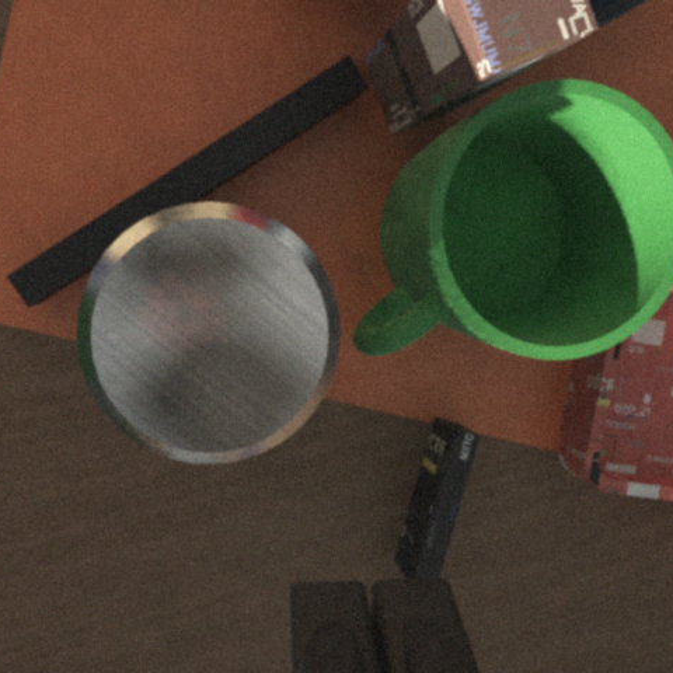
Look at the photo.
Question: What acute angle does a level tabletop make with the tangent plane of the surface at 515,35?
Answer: about 0°

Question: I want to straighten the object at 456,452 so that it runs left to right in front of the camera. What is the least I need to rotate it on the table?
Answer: about 74°

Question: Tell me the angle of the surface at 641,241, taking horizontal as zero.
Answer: about 88°

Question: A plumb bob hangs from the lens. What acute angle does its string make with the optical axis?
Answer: about 13°

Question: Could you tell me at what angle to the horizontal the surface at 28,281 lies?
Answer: about 0°

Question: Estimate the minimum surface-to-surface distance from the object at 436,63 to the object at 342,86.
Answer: about 8mm

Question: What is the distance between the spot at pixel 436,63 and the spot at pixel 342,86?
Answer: about 51mm

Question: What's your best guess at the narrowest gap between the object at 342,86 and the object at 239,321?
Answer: about 4mm

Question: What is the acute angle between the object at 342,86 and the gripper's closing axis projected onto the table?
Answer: about 31°

